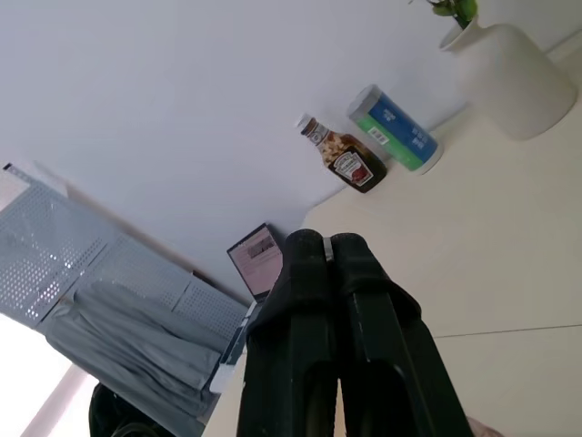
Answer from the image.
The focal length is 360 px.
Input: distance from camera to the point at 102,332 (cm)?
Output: about 132.4 cm
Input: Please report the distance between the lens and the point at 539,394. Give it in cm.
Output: about 23.8 cm
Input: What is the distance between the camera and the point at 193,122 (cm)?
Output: about 86.7 cm
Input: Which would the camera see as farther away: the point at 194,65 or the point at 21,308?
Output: the point at 21,308
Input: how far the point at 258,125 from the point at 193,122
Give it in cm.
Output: about 18.5 cm
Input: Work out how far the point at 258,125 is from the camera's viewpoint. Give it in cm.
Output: about 79.0 cm
